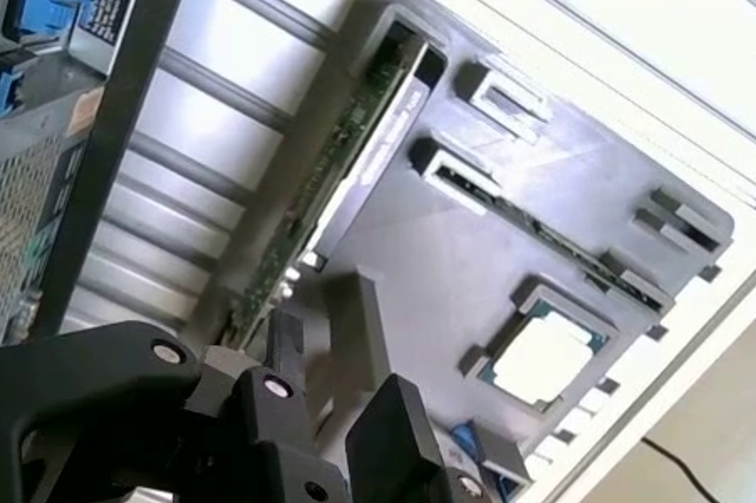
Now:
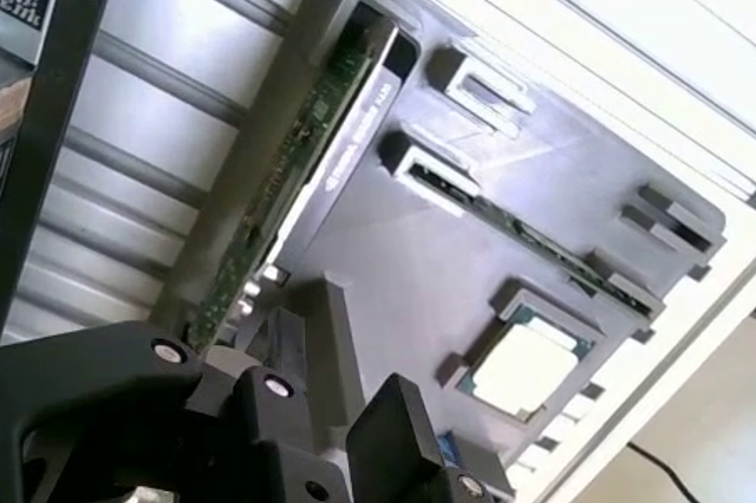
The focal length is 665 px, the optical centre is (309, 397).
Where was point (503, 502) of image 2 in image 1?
[523, 490]
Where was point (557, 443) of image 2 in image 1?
[574, 436]
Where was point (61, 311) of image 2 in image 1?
[116, 298]
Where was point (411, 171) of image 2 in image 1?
[438, 173]
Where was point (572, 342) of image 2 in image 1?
[587, 337]
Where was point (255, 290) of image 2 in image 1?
[296, 275]
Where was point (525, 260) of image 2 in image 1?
[543, 258]
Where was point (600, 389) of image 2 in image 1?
[615, 384]
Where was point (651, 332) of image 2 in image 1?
[663, 330]
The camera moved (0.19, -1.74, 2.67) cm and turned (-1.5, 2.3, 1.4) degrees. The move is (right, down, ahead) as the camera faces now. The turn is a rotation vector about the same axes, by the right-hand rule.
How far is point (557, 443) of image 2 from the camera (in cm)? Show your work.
Same point in image 1: (574, 436)
Lens distortion: small
Corrected for the turn = (574, 436) rotated by (1.5, -2.3, -1.4) degrees = (544, 412)
Disparity in y = 412 - 443 = -31 px
Pixels from centre = 412 - 397 = 15 px
Depth = (focal length * move down - pixels from centre * move ahead) / disparity = (665 * (-1.74) - 15 * 2.67) / (-31) = (-1157.1 - 40.05) / (-31) = -1197.15 / (-31) = 38.6 cm
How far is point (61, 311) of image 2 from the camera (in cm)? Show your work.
Same point in image 1: (116, 298)
Lens distortion: small
Corrected for the turn = (116, 298) rotated by (1.5, -2.3, -1.4) degrees = (83, 284)
Disparity in y = 284 - 311 = -27 px
Pixels from centre = 284 - 397 = -113 px
Depth = (focal length * move down - pixels from centre * move ahead) / disparity = (665 * (-1.74) - (-113) * 2.67) / (-27) = (-1157.1 - (-301.71)) / (-27) = -855.39 / (-27) = 31.7 cm
